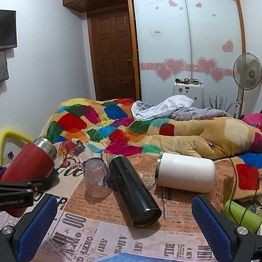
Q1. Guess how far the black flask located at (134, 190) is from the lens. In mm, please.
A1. 327 mm

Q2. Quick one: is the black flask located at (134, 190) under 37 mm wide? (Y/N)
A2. N

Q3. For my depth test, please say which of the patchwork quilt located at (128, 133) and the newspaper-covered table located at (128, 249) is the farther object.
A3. The patchwork quilt

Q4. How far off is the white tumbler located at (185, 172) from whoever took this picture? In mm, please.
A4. 339 mm

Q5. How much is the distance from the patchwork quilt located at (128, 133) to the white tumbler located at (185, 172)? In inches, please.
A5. 22.6 in

